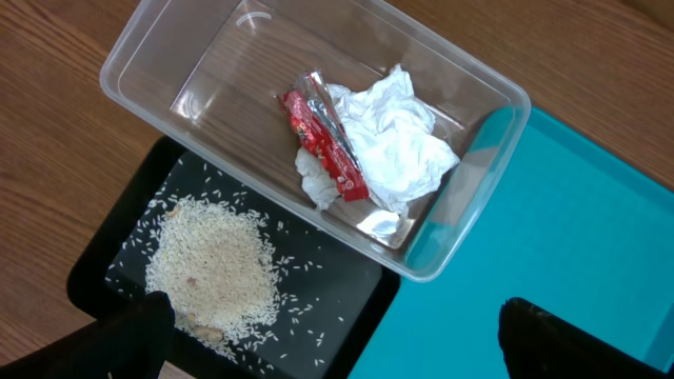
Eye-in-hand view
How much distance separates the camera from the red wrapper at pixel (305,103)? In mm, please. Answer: Measured from the camera, the red wrapper at pixel (305,103) is 322 mm away.
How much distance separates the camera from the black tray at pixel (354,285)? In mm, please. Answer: Measured from the camera, the black tray at pixel (354,285) is 362 mm away.
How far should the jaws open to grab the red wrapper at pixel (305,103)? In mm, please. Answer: To fit around the red wrapper at pixel (305,103), the fingers should spread 40 mm.
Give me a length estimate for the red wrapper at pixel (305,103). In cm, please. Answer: Measured end to end, the red wrapper at pixel (305,103) is approximately 12.3 cm.
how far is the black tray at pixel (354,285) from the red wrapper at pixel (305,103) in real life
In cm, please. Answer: The red wrapper at pixel (305,103) and the black tray at pixel (354,285) are 19.3 cm apart.
